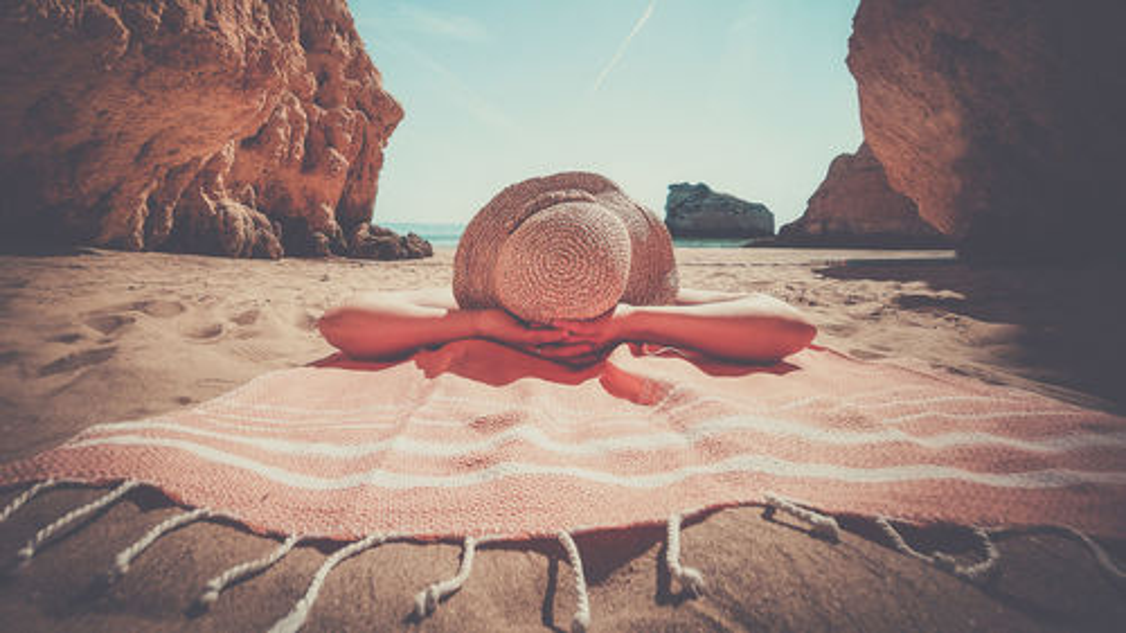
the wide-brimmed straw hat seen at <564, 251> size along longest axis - 34.5 centimeters
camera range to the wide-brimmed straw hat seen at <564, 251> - 71.3 centimeters
